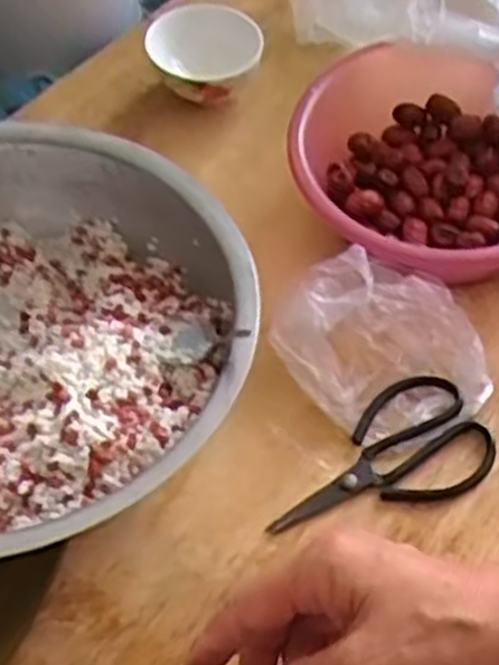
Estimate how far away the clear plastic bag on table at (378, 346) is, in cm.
60.1
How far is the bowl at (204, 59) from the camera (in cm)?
72.6
